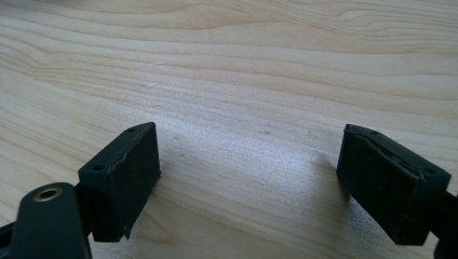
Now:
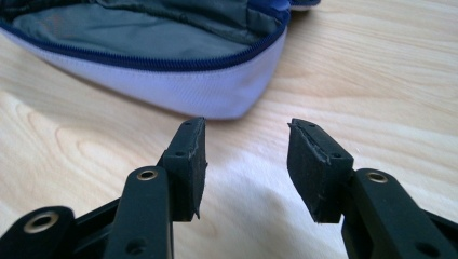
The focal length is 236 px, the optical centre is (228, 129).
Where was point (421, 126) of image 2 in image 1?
[302, 47]
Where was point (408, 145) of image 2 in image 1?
[288, 67]
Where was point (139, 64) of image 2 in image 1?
out of view
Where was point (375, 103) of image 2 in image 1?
[258, 28]
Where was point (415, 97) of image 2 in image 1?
[299, 18]
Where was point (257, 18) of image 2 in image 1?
out of view
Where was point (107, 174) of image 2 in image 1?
out of view
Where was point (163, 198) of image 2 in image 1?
on the gripper
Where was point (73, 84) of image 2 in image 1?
out of view
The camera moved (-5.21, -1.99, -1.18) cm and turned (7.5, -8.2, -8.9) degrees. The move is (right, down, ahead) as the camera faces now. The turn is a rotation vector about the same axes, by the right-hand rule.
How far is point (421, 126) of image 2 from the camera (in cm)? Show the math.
In image 1: (302, 47)
Lens distortion: small
Corrected for the turn = (302, 47) rotated by (-7.5, 8.2, 8.9) degrees = (348, 92)
Shift in x = 348 - 421 = -73 px
Pixels from centre = 348 - 228 = 120 px
Depth = (focal length × move right - pixels from centre × move ahead) / shift = (236 × (-5.21) - 120 × (-1.18)) / (-73) = (-1229.56 - (-141.6)) / (-73) = -1087.96 / (-73) = 14.9 cm
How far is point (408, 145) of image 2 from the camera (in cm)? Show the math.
In image 1: (288, 67)
Lens distortion: small
Corrected for the turn = (288, 67) rotated by (-7.5, 8.2, 8.9) degrees = (331, 110)
Shift in x = 331 - 408 = -77 px
Pixels from centre = 331 - 228 = 103 px
Depth = (focal length × move right - pixels from centre × move ahead) / shift = (236 × (-5.21) - 103 × (-1.18)) / (-77) = (-1229.56 - (-121.54)) / (-77) = -1108.02 / (-77) = 14.4 cm
